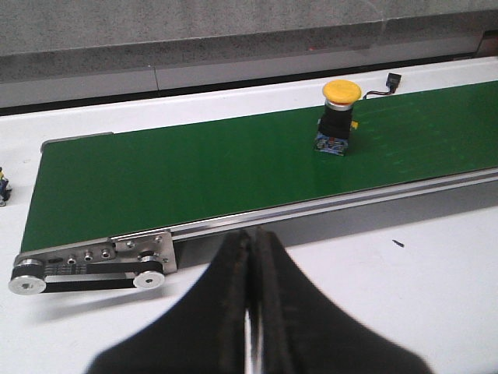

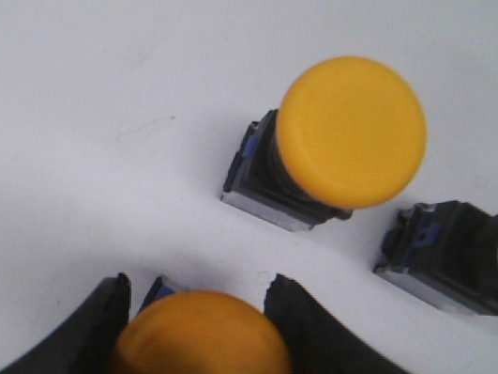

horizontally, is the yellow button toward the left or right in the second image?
Right
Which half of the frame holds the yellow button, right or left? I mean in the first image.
Right
